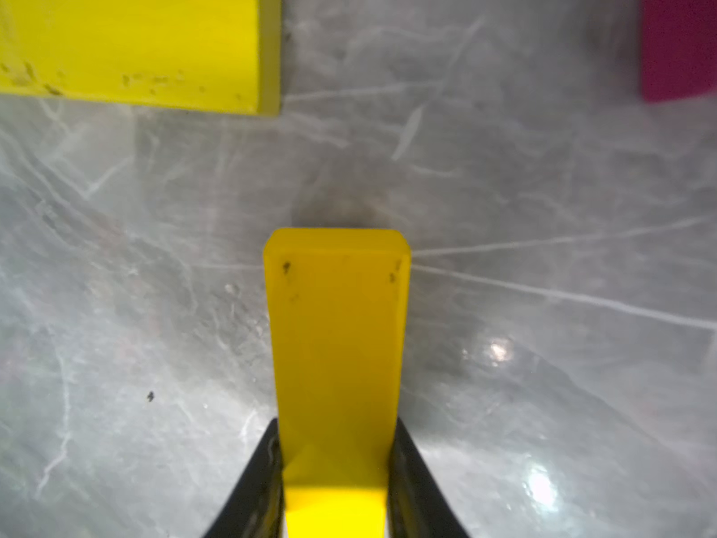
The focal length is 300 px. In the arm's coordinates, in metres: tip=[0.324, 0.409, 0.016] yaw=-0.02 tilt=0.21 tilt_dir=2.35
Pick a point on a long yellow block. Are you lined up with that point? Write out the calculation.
Long yellow block: pixel (168, 53)
Where the gripper would land: (324, 435)
Gap right in the image: about -0.028 m
Gap up in the image: about 0.095 m
Image right, in the arm's axes = (cos(yaw), sin(yaw)) = (cos(-0.02), sin(-0.02)) = (1.000, -0.020)
Image up, in the arm's axes = (-sin(yaw), cos(yaw)) = (0.020, 1.000)
Move = gap right * image right + gap up * image up = -0.028 * (1.000, -0.020) + 0.095 * (0.020, 1.000) = (-0.026, 0.096) m
Goal = tip + move = (0.324, 0.409) + (-0.026, 0.096) = (0.298, 0.505) m
Length of the move = sqrt((-0.026)^2 + 0.096^2) = 0.099 m
Lined up (within 0.02 m)? 0.099 >= 0.02, so no
